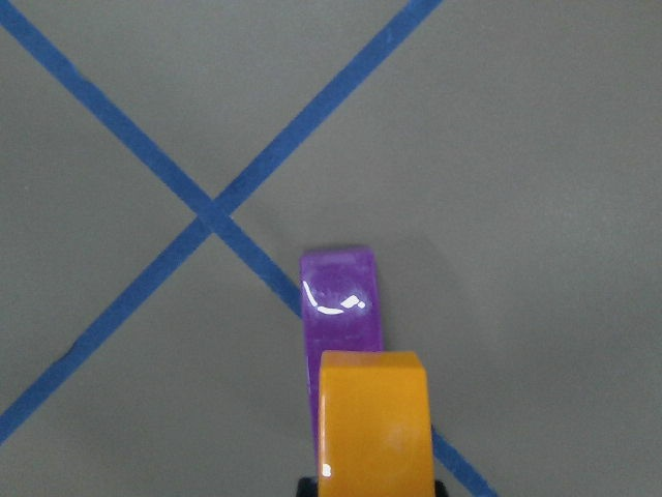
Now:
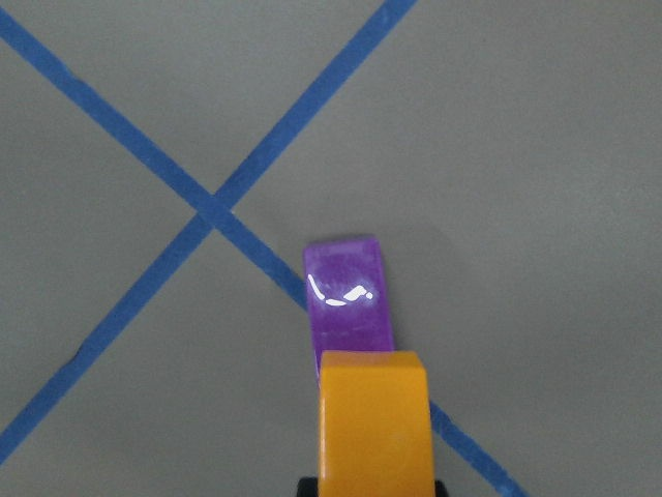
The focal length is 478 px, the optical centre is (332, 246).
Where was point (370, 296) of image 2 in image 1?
[363, 306]
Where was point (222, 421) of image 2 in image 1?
[212, 422]
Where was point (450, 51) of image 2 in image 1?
[451, 72]
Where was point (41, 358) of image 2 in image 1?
[35, 353]
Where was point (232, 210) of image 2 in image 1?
[231, 216]
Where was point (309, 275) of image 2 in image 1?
[305, 283]
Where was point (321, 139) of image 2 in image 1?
[322, 150]
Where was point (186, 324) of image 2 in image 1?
[181, 325]
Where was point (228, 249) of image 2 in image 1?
[225, 253]
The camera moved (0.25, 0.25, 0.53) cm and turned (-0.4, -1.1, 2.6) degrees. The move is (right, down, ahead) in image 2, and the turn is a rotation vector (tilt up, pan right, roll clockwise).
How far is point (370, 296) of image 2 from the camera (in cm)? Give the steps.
In image 1: (363, 306)
Lens distortion: small
With the camera's turn undone = (363, 306) rotated by (0.4, 1.1, -2.6) degrees = (375, 301)
Shift in x = 375 − 370 = 5 px, too small to triangulate
Depth ≈ 19.0 cm
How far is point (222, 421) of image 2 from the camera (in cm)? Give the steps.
In image 1: (212, 422)
Lens distortion: small
With the camera's turn undone = (212, 422) rotated by (0.4, 1.1, -2.6) degrees = (230, 422)
Shift in x = 230 − 222 = 8 px, too small to triangulate
Depth ≈ 22.2 cm
